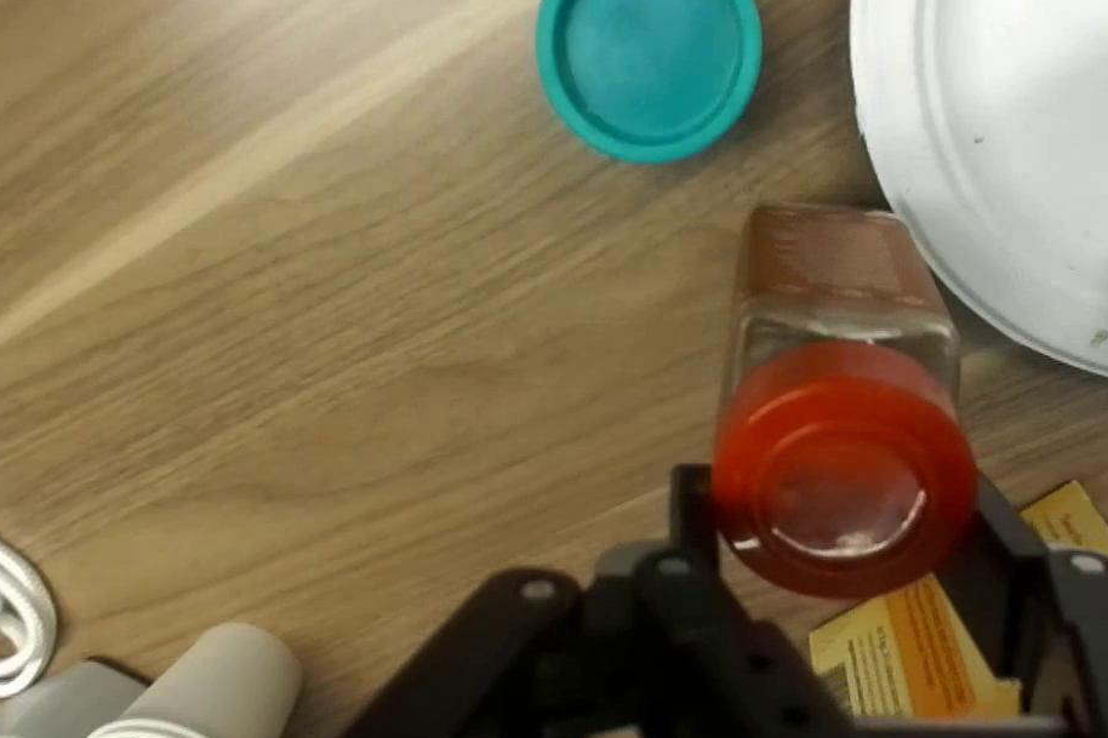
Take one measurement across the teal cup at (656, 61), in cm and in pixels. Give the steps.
Actual size ≈ 5.1 cm
Edge pixels: (536, 61), (760, 61)
Size in the image = 760 - 536 = 224 px
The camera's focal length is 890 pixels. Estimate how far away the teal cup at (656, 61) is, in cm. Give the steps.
Distance = focal length * actual size / size in the image = 890 * 5.1 / 224 = 20.3 cm
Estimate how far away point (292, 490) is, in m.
0.326
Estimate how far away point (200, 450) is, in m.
0.322
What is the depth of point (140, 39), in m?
0.261
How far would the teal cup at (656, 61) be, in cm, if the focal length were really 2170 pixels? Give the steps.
Distance = focal length * actual size / size in the image = 2170 * 5.1 / 224 = 49.4 cm
